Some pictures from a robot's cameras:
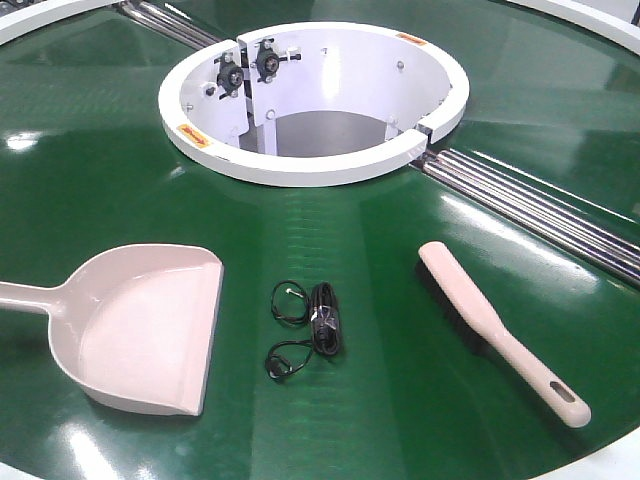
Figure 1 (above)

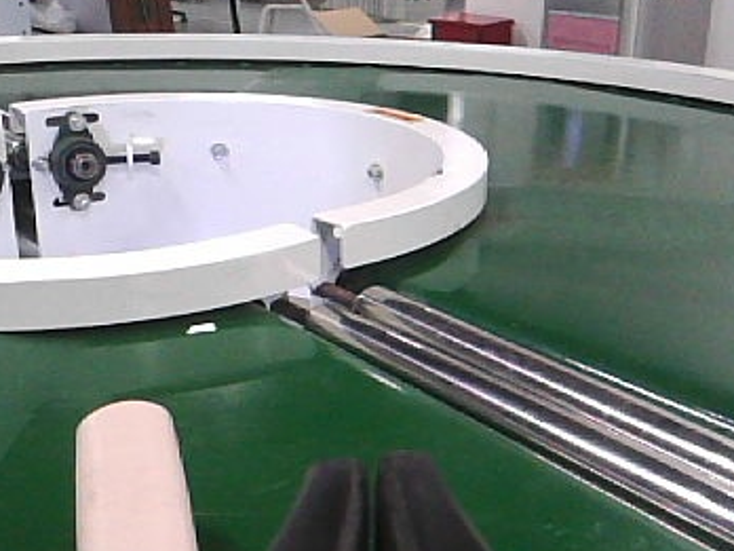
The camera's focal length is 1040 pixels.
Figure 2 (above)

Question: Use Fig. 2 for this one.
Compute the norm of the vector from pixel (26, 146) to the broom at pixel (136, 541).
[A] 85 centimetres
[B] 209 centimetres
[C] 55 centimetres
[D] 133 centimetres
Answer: [A] 85 centimetres

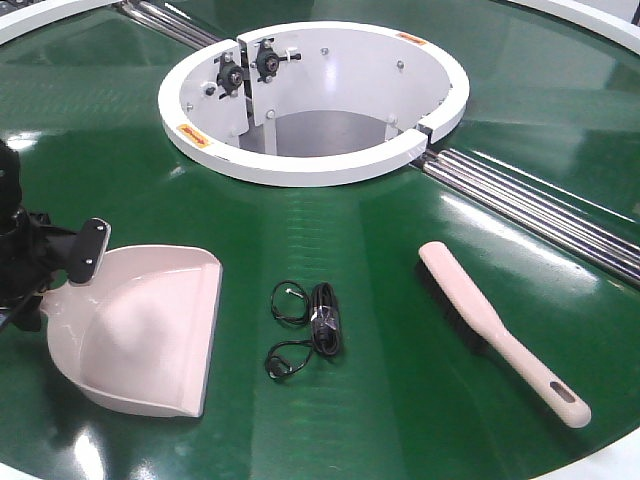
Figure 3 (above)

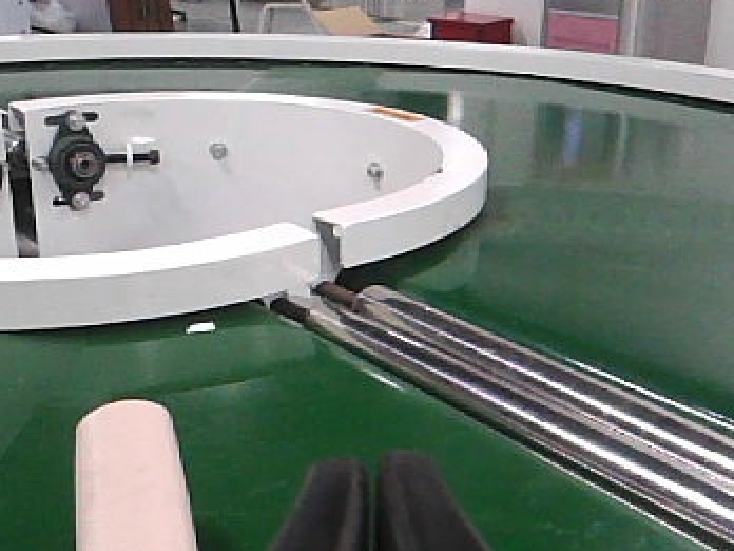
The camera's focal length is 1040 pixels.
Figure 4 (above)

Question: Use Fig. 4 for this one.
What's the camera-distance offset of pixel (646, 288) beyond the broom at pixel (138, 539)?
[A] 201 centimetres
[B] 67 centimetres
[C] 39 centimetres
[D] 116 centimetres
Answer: [C] 39 centimetres

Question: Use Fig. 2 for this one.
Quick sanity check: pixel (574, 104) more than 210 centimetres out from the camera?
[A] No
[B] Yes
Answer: [A] No

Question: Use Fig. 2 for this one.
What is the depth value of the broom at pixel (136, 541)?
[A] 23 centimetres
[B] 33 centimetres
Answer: [B] 33 centimetres

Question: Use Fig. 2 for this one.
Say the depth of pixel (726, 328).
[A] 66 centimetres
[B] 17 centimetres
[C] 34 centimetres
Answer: [A] 66 centimetres

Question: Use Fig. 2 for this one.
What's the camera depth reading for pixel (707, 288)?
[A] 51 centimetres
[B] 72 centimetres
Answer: [B] 72 centimetres

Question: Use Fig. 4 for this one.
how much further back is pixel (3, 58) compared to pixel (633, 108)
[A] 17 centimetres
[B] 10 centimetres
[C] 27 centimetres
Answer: [C] 27 centimetres

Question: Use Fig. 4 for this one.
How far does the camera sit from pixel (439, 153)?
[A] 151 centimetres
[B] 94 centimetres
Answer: [B] 94 centimetres

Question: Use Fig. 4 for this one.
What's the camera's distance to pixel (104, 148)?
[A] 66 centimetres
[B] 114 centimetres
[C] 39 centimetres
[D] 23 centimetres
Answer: [B] 114 centimetres

